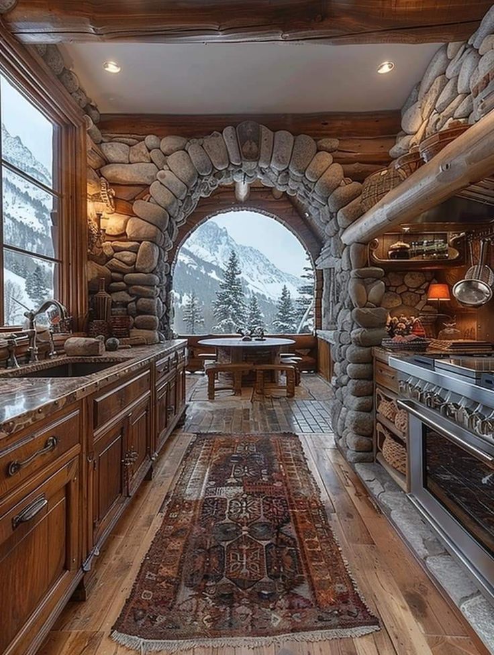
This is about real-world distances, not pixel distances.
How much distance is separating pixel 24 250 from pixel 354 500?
2.70m

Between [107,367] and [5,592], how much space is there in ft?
5.04

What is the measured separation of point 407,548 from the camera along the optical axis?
2074mm

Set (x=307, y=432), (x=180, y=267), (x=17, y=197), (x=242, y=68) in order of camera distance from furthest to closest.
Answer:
(x=180, y=267) > (x=307, y=432) > (x=242, y=68) > (x=17, y=197)

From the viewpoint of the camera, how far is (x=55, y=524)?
1388mm

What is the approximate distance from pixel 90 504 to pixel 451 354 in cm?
216

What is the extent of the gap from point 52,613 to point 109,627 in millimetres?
290

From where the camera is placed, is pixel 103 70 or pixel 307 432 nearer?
pixel 103 70

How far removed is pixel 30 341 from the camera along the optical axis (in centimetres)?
236

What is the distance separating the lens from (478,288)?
8.61 feet

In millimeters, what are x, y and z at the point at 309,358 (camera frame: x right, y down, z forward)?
(1310, 651, 8625)

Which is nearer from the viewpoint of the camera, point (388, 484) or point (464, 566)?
point (464, 566)

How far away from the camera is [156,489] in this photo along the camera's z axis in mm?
2785

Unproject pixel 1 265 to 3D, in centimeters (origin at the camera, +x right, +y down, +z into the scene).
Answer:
(-141, -36, 234)

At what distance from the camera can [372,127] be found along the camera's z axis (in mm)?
3742

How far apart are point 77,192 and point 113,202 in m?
0.51

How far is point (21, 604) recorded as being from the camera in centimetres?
118

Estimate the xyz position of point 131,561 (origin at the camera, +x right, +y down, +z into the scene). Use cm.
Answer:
(-56, 113, 197)

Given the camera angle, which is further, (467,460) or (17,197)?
(17,197)

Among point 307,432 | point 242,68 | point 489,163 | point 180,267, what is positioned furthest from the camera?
point 180,267

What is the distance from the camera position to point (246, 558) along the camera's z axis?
1993 millimetres

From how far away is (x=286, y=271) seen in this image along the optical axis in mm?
10156

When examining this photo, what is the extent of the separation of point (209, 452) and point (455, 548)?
2.14m
